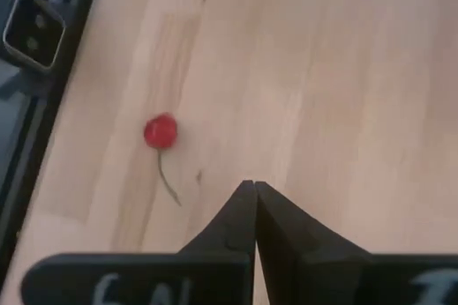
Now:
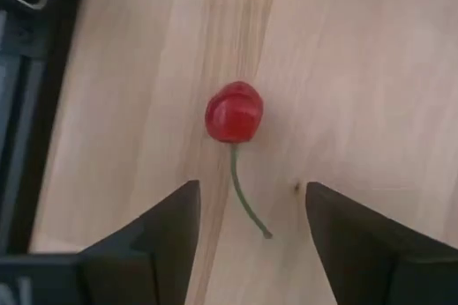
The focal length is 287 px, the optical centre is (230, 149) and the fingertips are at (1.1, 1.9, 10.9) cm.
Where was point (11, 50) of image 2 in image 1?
[25, 93]
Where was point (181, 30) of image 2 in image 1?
[134, 85]
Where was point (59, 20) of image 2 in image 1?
[59, 76]
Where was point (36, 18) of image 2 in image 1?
[45, 75]
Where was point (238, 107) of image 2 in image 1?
[163, 127]
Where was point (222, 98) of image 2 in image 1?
[154, 122]
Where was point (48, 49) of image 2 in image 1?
[49, 93]
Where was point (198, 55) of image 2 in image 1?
[143, 99]
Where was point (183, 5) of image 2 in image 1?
[136, 71]
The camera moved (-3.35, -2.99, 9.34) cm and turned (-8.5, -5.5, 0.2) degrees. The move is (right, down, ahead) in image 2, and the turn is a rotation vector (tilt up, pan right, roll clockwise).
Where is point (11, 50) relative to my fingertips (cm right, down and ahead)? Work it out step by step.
Match in image 1: (25, 93)
Lens distortion: small
Corrected for the turn = (25, 93) rotated by (8.5, 5.5, -0.2) degrees = (57, 53)
Disparity in x = 57 - 11 = 46 px
Pixels from centre = 57 - 230 = -173 px
Depth = (focal length * move right - pixels from centre * move ahead) / disparity = (287 * (-3.35) - (-173) * 9.34) / 46 = (-961.45 - (-1615.82)) / 46 = 654.37 / 46 = 14.2 cm
Right of the camera: about -11.0 cm
Down from the camera: about -5.0 cm
From the fingertips = (right, down, depth) - fingertips = (-11.0, -5.0, 14.2) - (1.1, 1.9, 10.9) = (-12.1, -6.9, 3.3) cm
Between the fingers? no
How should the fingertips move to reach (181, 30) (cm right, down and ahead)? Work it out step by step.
Match in image 1: (134, 85)
Lens distortion: small
Corrected for the turn = (134, 85) rotated by (8.5, 5.5, -0.2) degrees = (160, 41)
Disparity in x = 160 - 181 = -21 px
Pixels from centre = 160 - 230 = -70 px
Depth = (focal length * move right - pixels from centre * move ahead) / disparity = (287 * (-3.35) - (-70) * 9.34) / (-21) = (-961.45 - (-653.8)) / (-21) = -307.65 / (-21) = 14.6 cm
Right of the camera = (x - centre x) * depth / focal length = (181 - 230) * 14.6 / 287 = -2.5 cm
Down from the camera = (y - centre y) * depth / focal length = (30 - 149) * 14.6 / 287 = -6.1 cm
From the fingertips = (right, down, depth) - fingertips = (-2.5, -6.1, 14.6) - (1.1, 1.9, 10.9) = (-3.6, -8.0, 3.7) cm
Between the fingers? no
